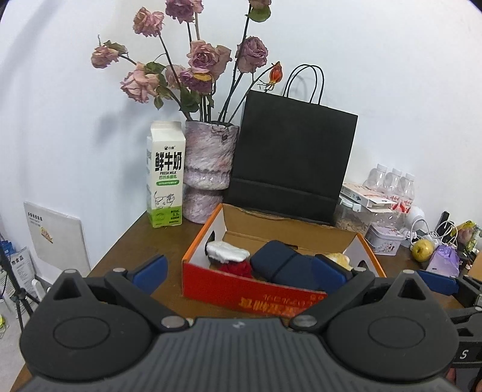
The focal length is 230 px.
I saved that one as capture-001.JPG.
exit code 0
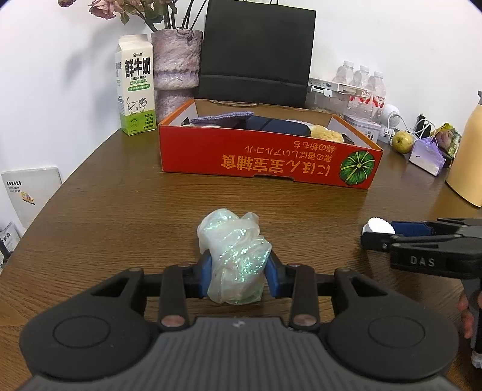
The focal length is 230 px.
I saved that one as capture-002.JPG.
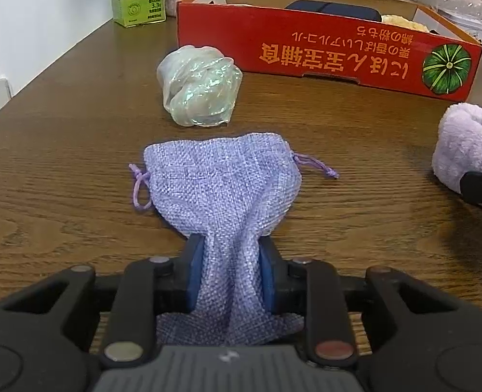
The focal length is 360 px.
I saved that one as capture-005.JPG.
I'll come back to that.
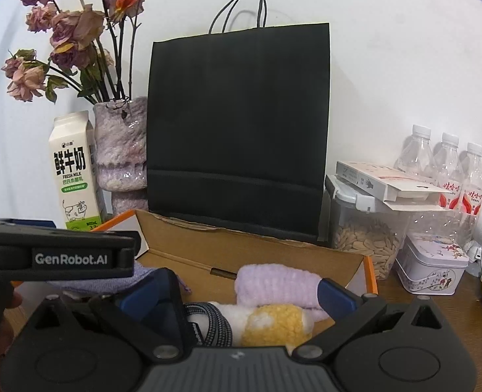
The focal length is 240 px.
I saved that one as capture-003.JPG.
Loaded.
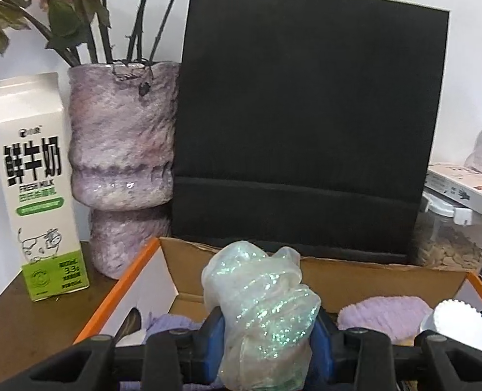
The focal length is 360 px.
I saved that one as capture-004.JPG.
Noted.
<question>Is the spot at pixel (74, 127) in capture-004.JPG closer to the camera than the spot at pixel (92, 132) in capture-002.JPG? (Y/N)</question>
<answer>Y.</answer>
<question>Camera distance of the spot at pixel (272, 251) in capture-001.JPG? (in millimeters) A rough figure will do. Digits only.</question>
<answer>376</answer>
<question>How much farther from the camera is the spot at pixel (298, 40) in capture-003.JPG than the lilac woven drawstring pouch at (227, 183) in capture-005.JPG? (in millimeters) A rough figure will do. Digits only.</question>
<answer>44</answer>
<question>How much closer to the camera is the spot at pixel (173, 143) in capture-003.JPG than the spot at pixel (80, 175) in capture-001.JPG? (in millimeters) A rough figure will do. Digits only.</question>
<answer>307</answer>
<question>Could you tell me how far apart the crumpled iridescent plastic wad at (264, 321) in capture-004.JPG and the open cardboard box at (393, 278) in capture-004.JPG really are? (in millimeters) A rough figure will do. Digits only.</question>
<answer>243</answer>
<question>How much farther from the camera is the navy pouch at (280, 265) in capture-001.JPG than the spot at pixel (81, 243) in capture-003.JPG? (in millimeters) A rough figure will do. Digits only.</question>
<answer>257</answer>
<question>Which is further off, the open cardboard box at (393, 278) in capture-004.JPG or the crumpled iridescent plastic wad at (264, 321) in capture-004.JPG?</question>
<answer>open cardboard box</answer>
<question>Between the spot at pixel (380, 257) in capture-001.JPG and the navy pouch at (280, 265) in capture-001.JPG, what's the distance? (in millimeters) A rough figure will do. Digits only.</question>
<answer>357</answer>
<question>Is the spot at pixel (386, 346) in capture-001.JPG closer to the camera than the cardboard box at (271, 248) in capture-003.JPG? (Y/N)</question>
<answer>Y.</answer>
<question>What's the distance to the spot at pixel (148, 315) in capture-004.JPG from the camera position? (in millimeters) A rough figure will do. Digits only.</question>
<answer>299</answer>
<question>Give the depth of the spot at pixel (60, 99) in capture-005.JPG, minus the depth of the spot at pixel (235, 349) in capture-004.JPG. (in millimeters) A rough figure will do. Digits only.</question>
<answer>177</answer>
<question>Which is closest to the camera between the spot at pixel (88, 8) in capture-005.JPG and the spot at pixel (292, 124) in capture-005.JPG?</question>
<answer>spot at pixel (292, 124) in capture-005.JPG</answer>
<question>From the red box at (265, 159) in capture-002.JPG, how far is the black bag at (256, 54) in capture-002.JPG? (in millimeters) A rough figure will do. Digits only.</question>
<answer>306</answer>
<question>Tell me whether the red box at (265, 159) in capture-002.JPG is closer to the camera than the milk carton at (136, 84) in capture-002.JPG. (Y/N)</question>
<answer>Y.</answer>
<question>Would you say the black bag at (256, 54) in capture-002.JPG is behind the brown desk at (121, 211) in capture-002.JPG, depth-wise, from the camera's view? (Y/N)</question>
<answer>Y.</answer>
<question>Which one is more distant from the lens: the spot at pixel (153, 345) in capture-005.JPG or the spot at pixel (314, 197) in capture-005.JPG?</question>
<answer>spot at pixel (314, 197) in capture-005.JPG</answer>
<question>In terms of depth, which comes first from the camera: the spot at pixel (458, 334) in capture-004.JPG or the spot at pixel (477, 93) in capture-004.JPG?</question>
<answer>spot at pixel (458, 334) in capture-004.JPG</answer>
